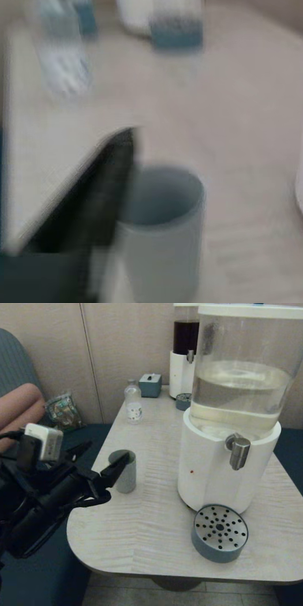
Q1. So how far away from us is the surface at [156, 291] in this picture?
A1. Somewhere near 309 mm.

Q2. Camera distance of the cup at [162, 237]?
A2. The depth is 267 mm.

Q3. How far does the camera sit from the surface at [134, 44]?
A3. About 909 mm from the camera.

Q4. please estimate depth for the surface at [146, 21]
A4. It's about 935 mm away.

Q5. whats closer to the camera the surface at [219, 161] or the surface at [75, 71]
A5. The surface at [219, 161] sits closer.

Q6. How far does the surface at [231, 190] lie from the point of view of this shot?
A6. Maybe 446 mm.

